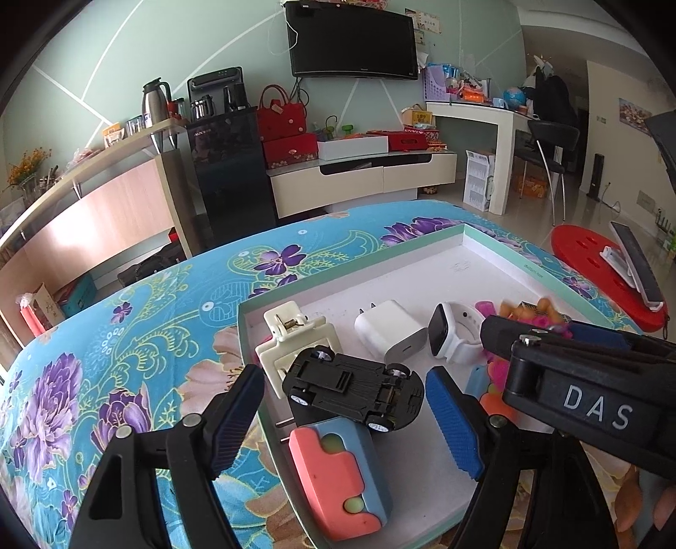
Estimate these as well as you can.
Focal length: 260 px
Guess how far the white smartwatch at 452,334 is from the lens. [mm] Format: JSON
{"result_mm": 170}

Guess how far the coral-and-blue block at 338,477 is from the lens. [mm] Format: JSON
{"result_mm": 107}

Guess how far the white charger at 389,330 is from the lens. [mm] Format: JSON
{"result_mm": 188}

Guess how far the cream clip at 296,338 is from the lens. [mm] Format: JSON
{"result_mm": 150}

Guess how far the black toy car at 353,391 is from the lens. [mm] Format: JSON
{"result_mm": 125}

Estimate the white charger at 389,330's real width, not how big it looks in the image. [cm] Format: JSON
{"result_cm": 5.2}

